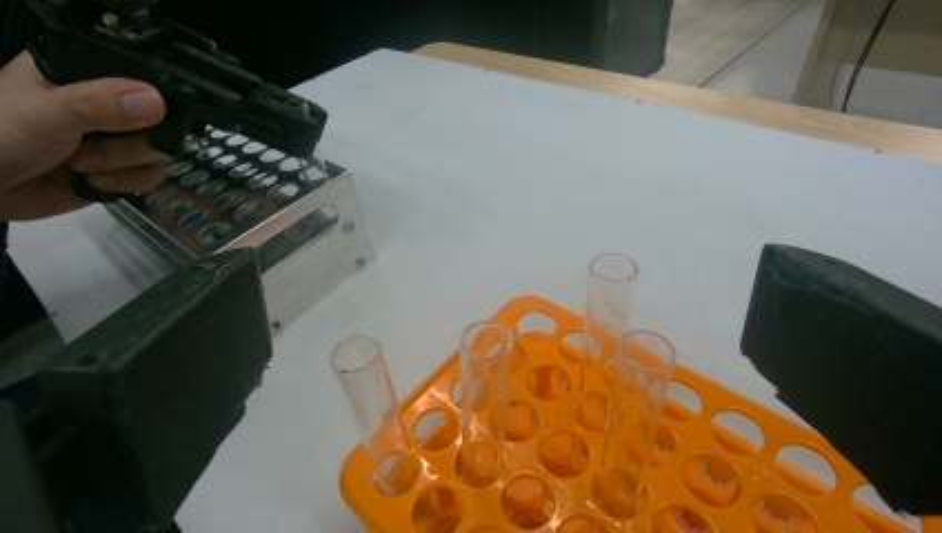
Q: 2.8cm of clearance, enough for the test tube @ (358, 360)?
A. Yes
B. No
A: A.
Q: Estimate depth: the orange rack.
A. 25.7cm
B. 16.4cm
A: B.
